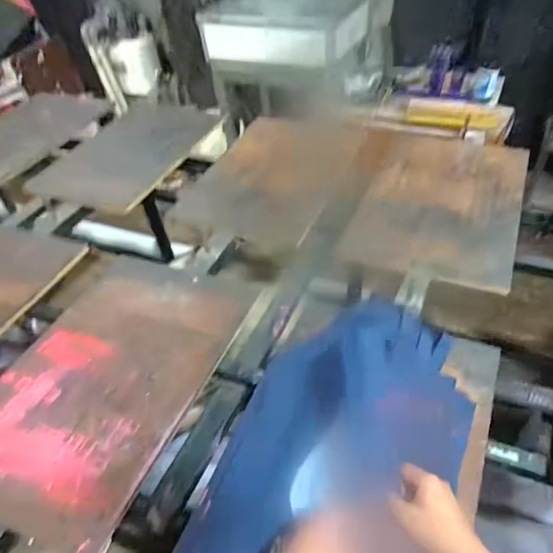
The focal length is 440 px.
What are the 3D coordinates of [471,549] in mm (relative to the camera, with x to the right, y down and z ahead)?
(195, 271, 395)

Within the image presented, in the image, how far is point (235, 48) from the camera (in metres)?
2.586

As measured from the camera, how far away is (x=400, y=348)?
80.3cm

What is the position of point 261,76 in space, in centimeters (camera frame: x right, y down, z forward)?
(-7.0, -113.4, 264.6)

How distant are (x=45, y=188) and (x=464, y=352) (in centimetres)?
172.5

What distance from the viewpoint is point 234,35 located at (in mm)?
2554

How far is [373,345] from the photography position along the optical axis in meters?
0.822

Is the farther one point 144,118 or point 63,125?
point 144,118

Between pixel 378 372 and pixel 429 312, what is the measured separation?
1.536 meters

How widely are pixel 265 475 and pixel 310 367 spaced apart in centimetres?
21.9

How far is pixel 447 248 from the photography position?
1034 mm

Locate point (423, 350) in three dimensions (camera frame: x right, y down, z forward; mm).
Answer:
(276, 140, 784)

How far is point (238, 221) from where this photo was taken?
1520 millimetres

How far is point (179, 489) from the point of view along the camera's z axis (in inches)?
30.99

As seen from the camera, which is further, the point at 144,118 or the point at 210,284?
the point at 144,118

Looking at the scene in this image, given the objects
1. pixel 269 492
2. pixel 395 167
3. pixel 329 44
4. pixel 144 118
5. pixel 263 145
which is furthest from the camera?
pixel 329 44

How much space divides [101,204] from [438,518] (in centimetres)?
190.8

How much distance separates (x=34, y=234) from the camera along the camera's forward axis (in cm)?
132.3

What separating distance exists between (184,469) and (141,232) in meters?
1.835

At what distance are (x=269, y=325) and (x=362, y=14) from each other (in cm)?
206.1

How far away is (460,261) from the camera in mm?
1005

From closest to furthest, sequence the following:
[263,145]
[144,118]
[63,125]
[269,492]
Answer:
[269,492], [263,145], [63,125], [144,118]
